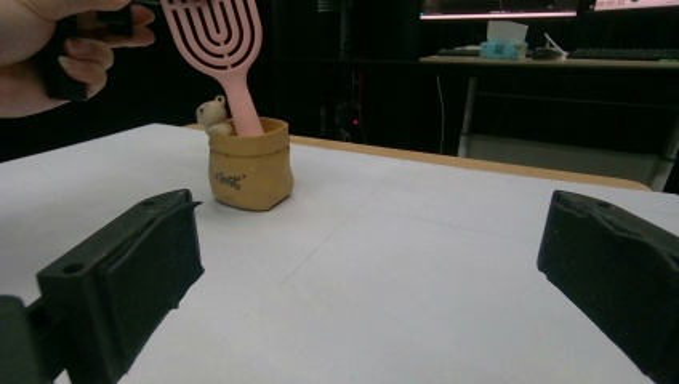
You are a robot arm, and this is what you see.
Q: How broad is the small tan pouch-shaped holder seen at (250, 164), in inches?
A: 3.1 in
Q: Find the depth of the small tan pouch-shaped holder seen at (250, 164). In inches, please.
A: 12.5 in
